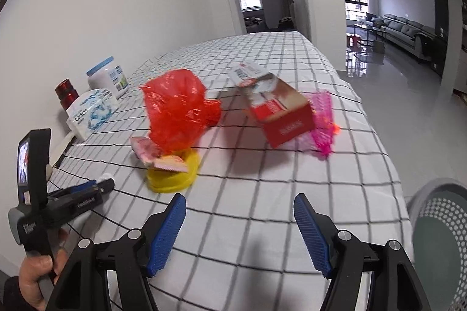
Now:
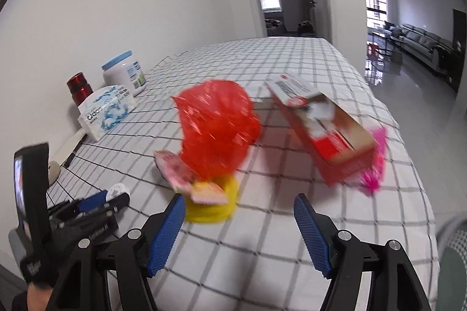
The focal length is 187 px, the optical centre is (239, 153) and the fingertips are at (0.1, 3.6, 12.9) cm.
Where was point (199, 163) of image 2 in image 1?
[162, 138]
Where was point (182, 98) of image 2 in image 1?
[147, 86]
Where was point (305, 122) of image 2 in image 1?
[250, 96]
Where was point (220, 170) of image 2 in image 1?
[180, 144]
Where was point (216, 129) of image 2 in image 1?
[172, 108]
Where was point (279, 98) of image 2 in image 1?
[234, 82]
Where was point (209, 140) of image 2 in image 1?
[168, 118]
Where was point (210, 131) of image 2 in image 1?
[168, 110]
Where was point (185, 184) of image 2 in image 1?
[153, 159]
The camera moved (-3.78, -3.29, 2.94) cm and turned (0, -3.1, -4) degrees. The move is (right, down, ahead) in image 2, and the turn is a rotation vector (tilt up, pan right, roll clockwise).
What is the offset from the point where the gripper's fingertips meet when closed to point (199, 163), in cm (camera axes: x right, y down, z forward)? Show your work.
In image 1: (162, 138)
Lens distortion: small
With the camera's turn undone = (162, 138) rotated by (0, 3.1, 4) degrees = (175, 133)
Parallax in y = 133 - 163 = -30 px
Pixels from centre = 133 - 153 = -20 px
Depth = (focal length * move down - pixels from centre * move ahead) / parallax = (187 * (-3.29) - (-20) * 2.94) / (-30) = (-615.23 - (-58.8)) / (-30) = -556.43 / (-30) = 18.5 cm
Right of the camera = (x - centre x) * depth / focal length = (199 - 239) * 18.5 / 187 = -4.0 cm
Down from the camera = (y - centre y) * depth / focal length = (163 - 153) * 18.5 / 187 = 1.0 cm
From the fingertips = (right, down, depth) - fingertips = (-4.0, 1.0, 18.5) - (0.1, 3.6, 12.9) = (-4.1, -2.6, 5.6) cm
If I closed now, would that point be between the fingertips? no
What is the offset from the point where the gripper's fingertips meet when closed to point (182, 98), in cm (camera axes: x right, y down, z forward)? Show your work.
In image 1: (147, 86)
Lens distortion: too large to triangulate
Depth by eye: about 17.1 cm
Right of the camera: about -5.6 cm
Down from the camera: about -5.4 cm
From the fingertips = (right, down, depth) - fingertips = (-5.6, -5.4, 17.1) - (0.1, 3.6, 12.9) = (-5.7, -9.0, 4.2) cm
If I closed now, would that point be between the fingertips? no
